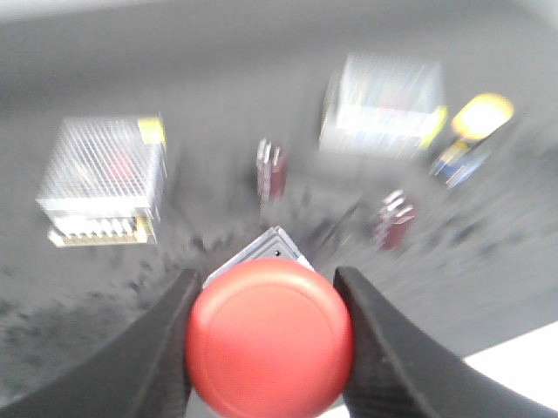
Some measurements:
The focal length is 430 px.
Which is farther out, the surface at (112,230) or the surface at (538,354)?
A) the surface at (112,230)
B) the surface at (538,354)

A

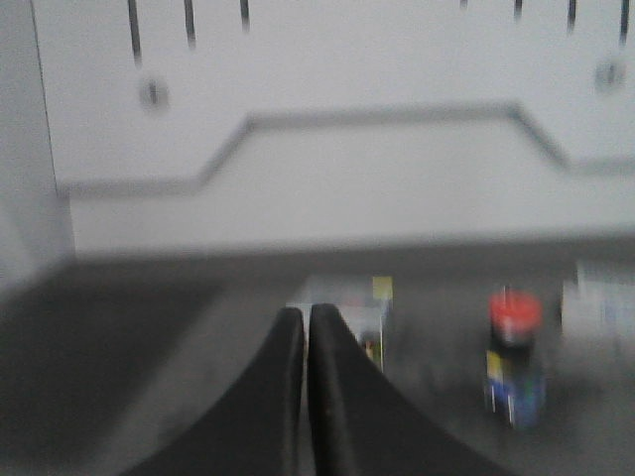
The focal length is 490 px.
Which is farther out, the surface at (284,356) or the surface at (266,308)?
A) the surface at (266,308)
B) the surface at (284,356)

A

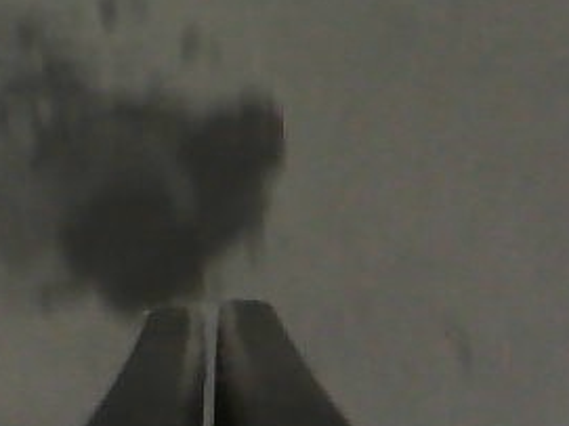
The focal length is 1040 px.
Which is farther out, the surface at (206,26) or the surface at (9,242)?
A) the surface at (206,26)
B) the surface at (9,242)

A

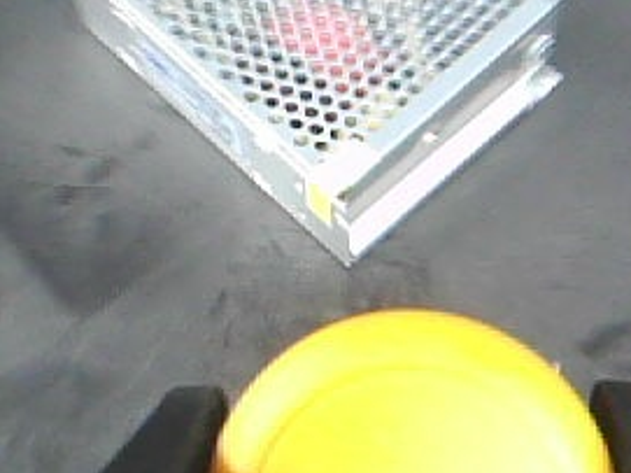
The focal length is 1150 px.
Which is farther out, the surface at (436,432) or the surface at (57,59)?
A) the surface at (57,59)
B) the surface at (436,432)

A

